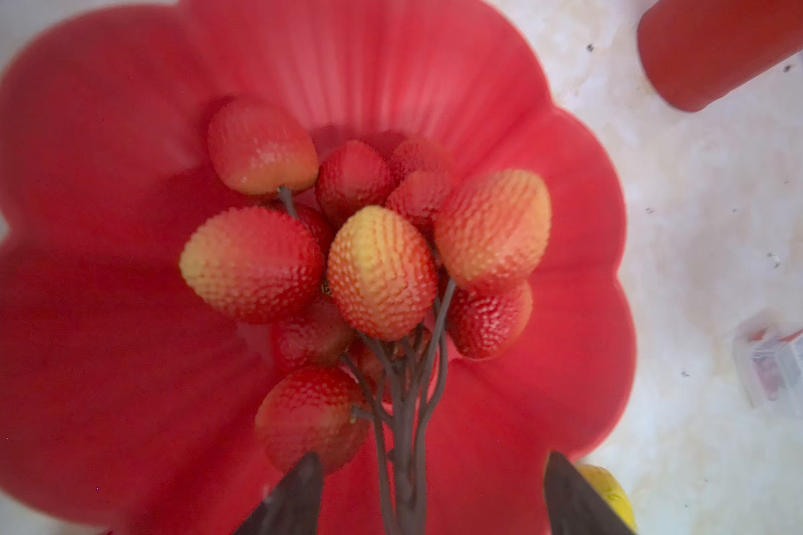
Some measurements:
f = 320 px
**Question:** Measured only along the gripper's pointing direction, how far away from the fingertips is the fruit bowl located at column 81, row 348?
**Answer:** 2.7 cm

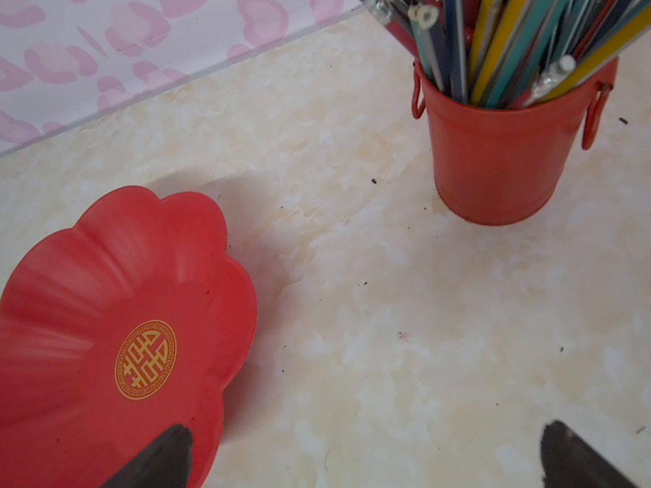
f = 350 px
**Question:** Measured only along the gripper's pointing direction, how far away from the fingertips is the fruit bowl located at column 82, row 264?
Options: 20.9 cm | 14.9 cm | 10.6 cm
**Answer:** 20.9 cm

